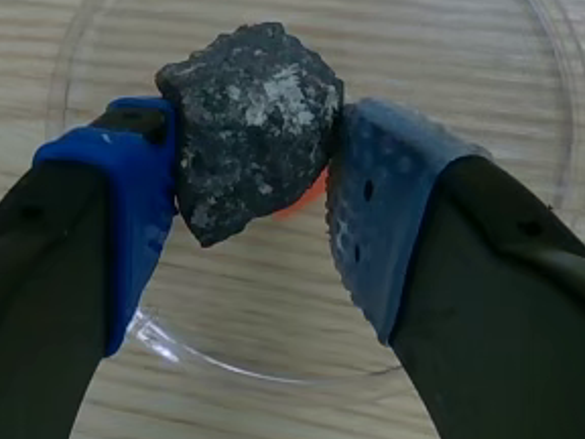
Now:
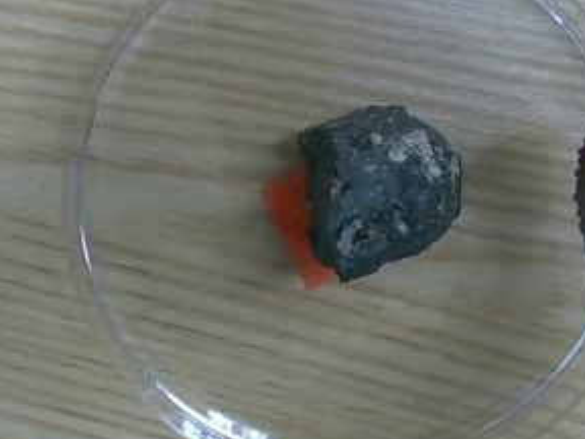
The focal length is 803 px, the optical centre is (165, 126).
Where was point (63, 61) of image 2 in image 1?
[42, 25]
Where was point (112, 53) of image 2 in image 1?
[84, 14]
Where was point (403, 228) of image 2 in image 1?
moved
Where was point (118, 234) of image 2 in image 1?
hidden
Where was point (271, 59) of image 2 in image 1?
[229, 8]
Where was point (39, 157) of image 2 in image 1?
[26, 113]
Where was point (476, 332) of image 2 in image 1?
hidden
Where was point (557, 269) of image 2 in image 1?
hidden
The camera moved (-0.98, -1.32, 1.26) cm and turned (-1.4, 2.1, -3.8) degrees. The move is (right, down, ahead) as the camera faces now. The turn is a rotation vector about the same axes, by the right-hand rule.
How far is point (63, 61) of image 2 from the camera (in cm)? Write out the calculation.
In image 1: (42, 25)
Lens distortion: small
With the camera's turn undone = (42, 25) rotated by (1.4, -2.1, 3.8) degrees = (19, -5)
Parallax in y = -5 − 61 = -66 px
Pixels from centre = -5 − 126 = -131 px
Depth = (focal length × move down − pixels from centre × move ahead) ÷ parallax = (803 × (-1.32) − (-131) × 1.26) ÷ (-66) = (-1059.96 − (-165.06)) ÷ (-66) = -894.9 ÷ (-66) = 13.6 cm
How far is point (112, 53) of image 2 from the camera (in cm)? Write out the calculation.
In image 1: (84, 14)
Lens distortion: small
With the camera's turn undone = (84, 14) rotated by (1.4, -2.1, 3.8) degrees = (62, -13)
Parallax in y = -13 − 53 = -66 px
Pixels from centre = -13 − 126 = -139 px
Depth = (focal length × move down − pixels from centre × move ahead) ÷ parallax = (803 × (-1.32) − (-139) × 1.26) ÷ (-66) = (-1059.96 − (-175.14)) ÷ (-66) = -884.82 ÷ (-66) = 13.4 cm
